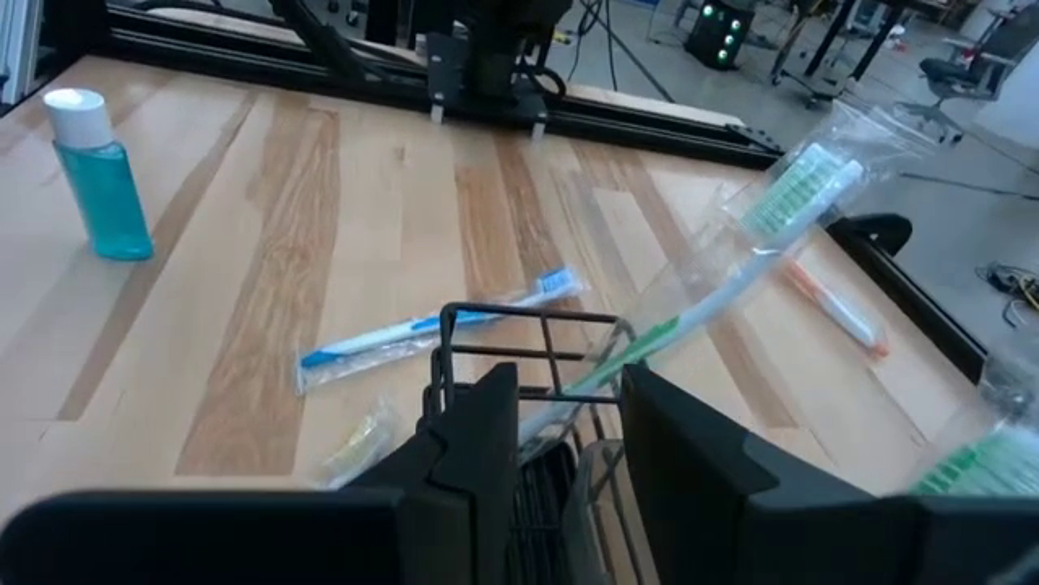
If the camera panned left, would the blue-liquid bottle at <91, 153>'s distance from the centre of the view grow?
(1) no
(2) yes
(1) no
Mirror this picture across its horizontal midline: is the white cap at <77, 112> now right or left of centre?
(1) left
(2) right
(1) left
